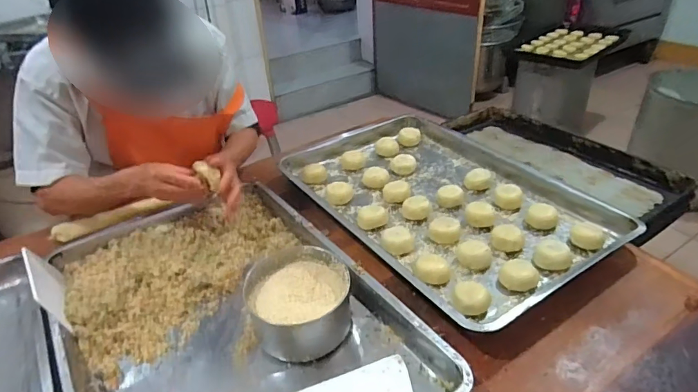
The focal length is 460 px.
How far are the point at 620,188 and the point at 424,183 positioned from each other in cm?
49.8

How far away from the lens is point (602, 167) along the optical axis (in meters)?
1.17

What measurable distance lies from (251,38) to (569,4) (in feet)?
5.50

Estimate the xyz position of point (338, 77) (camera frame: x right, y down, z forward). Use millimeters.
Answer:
(-65, -721, 2774)

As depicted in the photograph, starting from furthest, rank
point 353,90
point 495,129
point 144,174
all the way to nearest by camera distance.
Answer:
point 353,90
point 495,129
point 144,174

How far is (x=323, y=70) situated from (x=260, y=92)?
424 millimetres

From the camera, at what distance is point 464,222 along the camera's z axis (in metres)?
0.82

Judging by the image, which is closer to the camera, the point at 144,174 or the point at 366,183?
the point at 144,174

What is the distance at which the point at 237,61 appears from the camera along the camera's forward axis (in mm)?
2531

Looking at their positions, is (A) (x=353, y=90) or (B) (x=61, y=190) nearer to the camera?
(B) (x=61, y=190)

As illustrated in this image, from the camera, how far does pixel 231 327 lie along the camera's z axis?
660 mm

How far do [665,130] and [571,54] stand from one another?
50.2cm

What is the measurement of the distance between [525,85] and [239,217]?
1.66 meters

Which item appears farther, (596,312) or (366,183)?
(366,183)

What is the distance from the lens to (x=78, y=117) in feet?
2.72

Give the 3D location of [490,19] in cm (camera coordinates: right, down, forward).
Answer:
(77.2, -96.5, 249.0)

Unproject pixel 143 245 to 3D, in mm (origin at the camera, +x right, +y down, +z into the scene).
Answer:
(-346, 83, 767)

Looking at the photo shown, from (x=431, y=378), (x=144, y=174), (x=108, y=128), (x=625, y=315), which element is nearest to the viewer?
(x=431, y=378)

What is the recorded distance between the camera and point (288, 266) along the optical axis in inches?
25.85

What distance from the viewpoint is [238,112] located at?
0.99 metres

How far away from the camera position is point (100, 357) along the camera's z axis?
614mm

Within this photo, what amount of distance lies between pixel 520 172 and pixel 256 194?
20.73 inches

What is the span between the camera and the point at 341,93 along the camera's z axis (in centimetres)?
276.4
